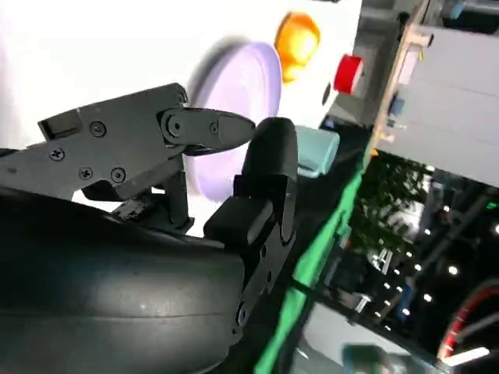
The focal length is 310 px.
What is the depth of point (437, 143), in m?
2.371
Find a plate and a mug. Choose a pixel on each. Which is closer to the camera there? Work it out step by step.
Plate: pixel (238, 101), depth ≈ 38.4 cm
Mug: pixel (315, 152), depth ≈ 56.1 cm
Comparison: 38.4 < 56.1
Closer to the camera: plate
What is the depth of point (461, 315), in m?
4.301
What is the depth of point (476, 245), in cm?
433.3
